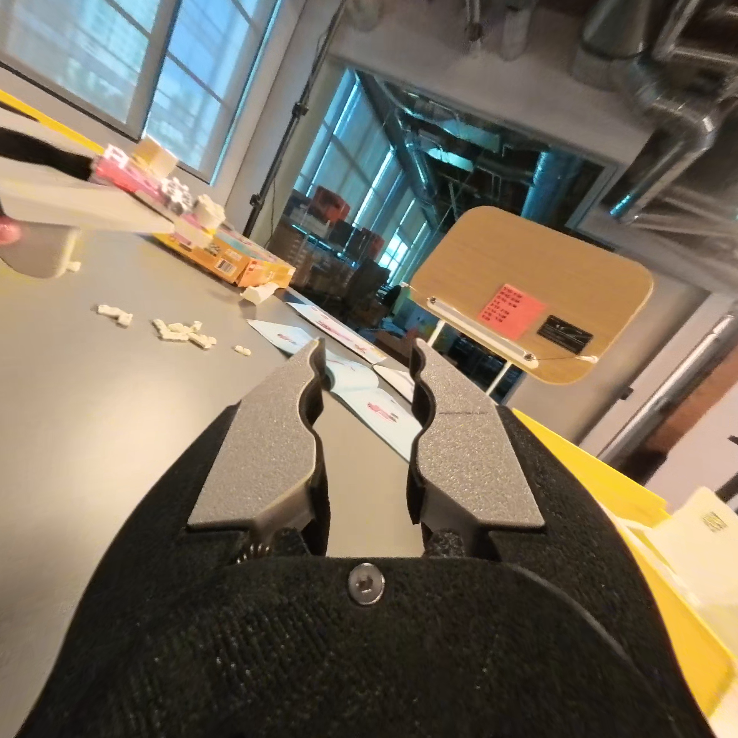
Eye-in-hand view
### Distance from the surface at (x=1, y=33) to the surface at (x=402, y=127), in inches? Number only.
147.4

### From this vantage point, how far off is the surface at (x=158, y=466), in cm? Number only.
18.0

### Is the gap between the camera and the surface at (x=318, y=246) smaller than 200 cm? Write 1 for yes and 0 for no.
0

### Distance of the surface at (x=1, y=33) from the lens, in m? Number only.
1.798

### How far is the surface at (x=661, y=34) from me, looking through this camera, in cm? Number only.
180.9

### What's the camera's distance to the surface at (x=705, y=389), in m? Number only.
2.204

